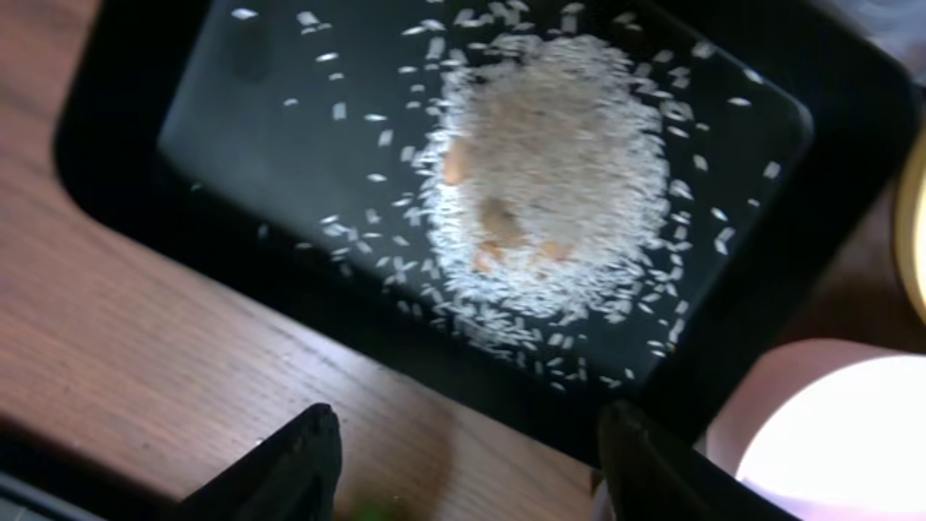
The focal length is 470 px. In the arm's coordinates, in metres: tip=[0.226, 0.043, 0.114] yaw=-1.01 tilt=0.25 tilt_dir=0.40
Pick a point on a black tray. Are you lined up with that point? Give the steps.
Black tray: at (126, 185)
Going straight down, the gripper lands at: (453, 278)
Error right in the picture ≈ -0.132 m
Error up in the picture ≈ 0.043 m
Picture right, in the arm's axes = (cos(yaw), sin(yaw)) = (cos(-1.01), sin(-1.01)) = (0.532, -0.847)
Picture up, in the arm's axes = (-sin(yaw), cos(yaw)) = (0.847, 0.532)
Move = error right × picture right + error up × picture up = -0.132 × (0.532, -0.847) + 0.043 × (0.847, 0.532) = (-0.034, 0.135) m
Target = tip + move = (0.226, 0.043) + (-0.034, 0.135) = (0.192, 0.178) m
Distance to move = √((-0.034)² + 0.135²) = 0.139 m
Lined up (within 0.02 m)? 0.139 ≥ 0.02, so no
